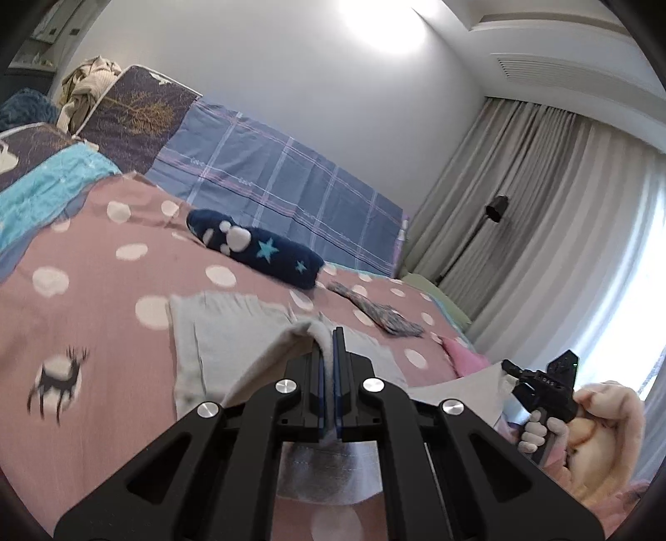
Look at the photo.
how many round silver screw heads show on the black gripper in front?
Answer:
There are four round silver screw heads on the gripper.
Figure out whether the point at <233, 256> or the plaid sheet near <283, 183> is nearer the camera. Answer in a sentence.
Answer:
The point at <233, 256> is the nearer one.
Estimate the camera's range to the dark blue starred garment near <254, 249>. Tell me briefly.
Answer:
Maybe 59.5 centimeters.
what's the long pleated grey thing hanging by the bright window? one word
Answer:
Curtain
The light grey garment near <233, 333> from the plaid sheet near <283, 183>, distance? Answer in a sentence.
Answer:
My estimate is 96.5 centimeters.
How far into the scene is the light grey garment near <233, 333>, counting from the camera? Tell me briefly.
Answer:
Roughly 36.0 centimeters from the viewpoint.
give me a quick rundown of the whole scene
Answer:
It's a bedroom with a bed covered in pink polka-dot bedding, with a pale grey garment, a navy starred item and a crumpled grey cloth lying on it. A blue plaid sheet covers the back of the bed, and grey curtains hang by a bright window on the right. A black gripper is in front at the pale grey garment, and another handheld device is held at the right.
